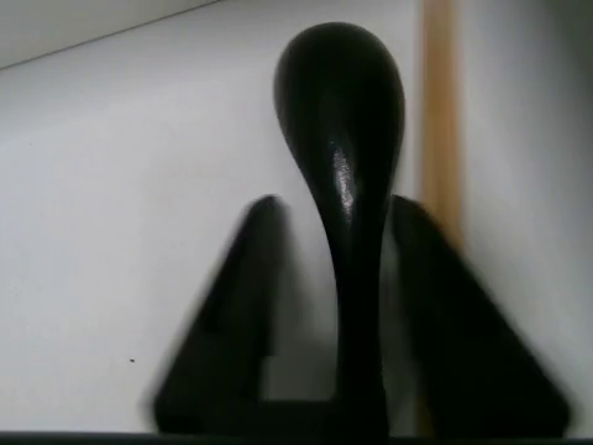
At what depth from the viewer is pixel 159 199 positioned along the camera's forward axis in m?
0.128

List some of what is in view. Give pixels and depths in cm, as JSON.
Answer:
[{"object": "wooden stick", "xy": [440, 111], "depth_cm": 13.2}, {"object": "black spoon", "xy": [341, 111], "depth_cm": 11.3}]

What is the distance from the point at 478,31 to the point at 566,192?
6.0 cm

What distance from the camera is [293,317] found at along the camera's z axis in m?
0.126

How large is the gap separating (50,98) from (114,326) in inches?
3.00

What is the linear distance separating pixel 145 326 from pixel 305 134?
75 millimetres

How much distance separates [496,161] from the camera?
0.422 feet

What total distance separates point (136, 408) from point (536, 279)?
0.127m

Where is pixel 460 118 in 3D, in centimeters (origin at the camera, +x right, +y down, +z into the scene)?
(5.4, -3.4, 13.1)

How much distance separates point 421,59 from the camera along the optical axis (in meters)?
0.133

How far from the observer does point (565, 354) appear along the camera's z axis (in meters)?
0.118

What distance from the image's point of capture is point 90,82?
5.16 inches

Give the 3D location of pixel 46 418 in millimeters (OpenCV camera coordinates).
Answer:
(-76, 59, 124)

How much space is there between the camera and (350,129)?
11.3 cm

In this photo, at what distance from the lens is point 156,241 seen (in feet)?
0.416
